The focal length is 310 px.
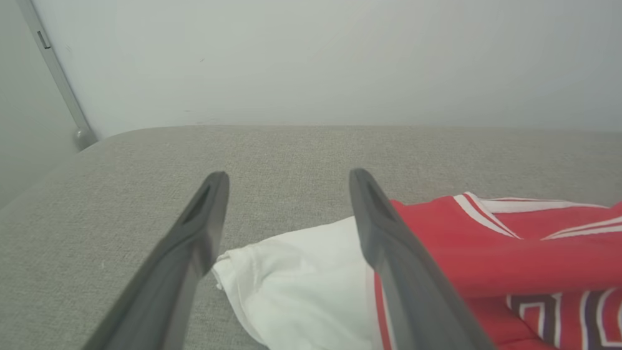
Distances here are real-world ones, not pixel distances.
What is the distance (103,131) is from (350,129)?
65.4cm

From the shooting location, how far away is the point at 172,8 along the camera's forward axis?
0.540m

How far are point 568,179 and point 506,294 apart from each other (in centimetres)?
20.0

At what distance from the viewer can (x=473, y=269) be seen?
0.550 ft

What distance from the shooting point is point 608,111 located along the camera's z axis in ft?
1.782

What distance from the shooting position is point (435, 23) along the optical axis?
50.0 cm

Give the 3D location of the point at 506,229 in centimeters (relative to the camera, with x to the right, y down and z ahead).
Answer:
(14.0, 3.9, 22.2)

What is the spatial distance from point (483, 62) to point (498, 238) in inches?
16.80

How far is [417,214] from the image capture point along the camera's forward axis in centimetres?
24.8

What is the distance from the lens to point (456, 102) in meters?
0.573

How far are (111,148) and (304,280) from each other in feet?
1.190

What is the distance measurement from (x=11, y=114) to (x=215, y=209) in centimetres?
72.0

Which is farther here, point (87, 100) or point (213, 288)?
point (87, 100)

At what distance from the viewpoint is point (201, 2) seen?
0.528m

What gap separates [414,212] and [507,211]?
0.069 metres

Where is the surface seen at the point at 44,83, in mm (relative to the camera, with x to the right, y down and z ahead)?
(-562, -191, 602)

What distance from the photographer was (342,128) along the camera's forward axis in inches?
16.26

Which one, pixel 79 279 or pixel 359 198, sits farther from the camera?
pixel 79 279

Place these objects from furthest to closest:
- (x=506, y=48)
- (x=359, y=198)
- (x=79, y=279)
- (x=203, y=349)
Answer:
(x=506, y=48), (x=79, y=279), (x=203, y=349), (x=359, y=198)

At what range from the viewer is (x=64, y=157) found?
669mm

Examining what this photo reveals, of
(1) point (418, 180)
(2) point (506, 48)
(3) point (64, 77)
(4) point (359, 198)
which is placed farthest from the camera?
(3) point (64, 77)

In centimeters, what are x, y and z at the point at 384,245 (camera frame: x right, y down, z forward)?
(1.8, 1.7, 7.6)

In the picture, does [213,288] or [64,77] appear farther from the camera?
[64,77]
